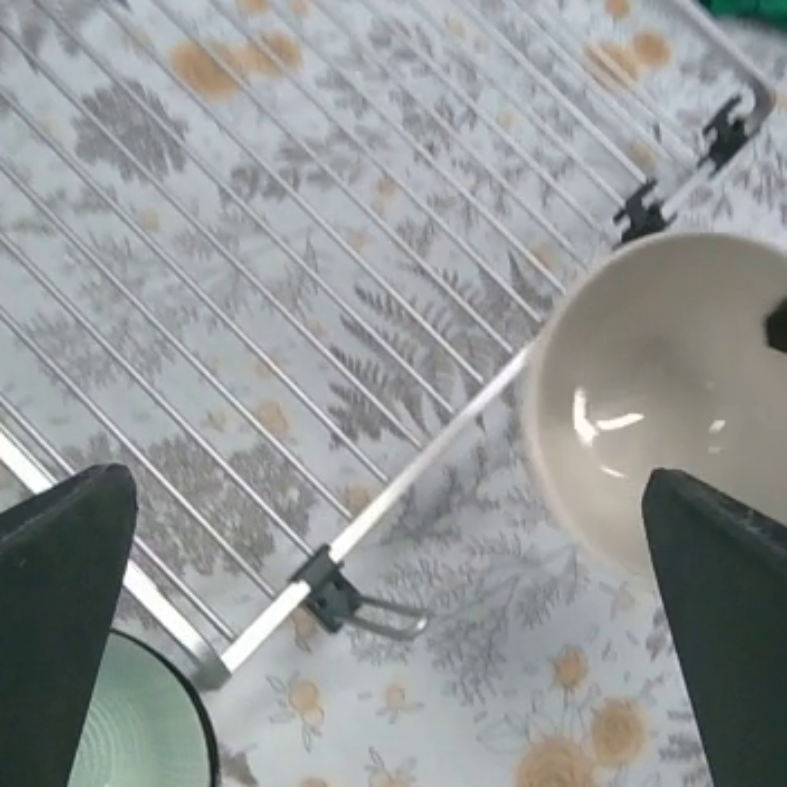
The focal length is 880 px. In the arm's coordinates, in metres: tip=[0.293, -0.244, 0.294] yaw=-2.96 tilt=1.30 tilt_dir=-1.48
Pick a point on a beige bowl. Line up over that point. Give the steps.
Beige bowl: at (653, 370)
Going straight down, the gripper lands at: (204, 656)
Gap right in the picture ≈ 0.135 m
Gap up in the picture ≈ 0.090 m
Picture right, in the arm's axes = (cos(yaw), sin(yaw)) = (cos(-2.96), sin(-2.96)) = (-0.984, -0.181)
Picture up, in the arm's axes = (-sin(yaw), cos(yaw)) = (0.181, -0.984)
Move = gap right · picture right + gap up · picture up = 0.135 · (-0.984, -0.181) + 0.090 · (0.181, -0.984) = (-0.117, -0.113) m
Target = tip + move = (0.293, -0.244) + (-0.117, -0.113) = (0.176, -0.357) m
Length of the move = √((-0.117)² + (-0.113)²) = 0.163 m
Lined up before moving (within 0.02 m)? 0.163 ≥ 0.02, so no
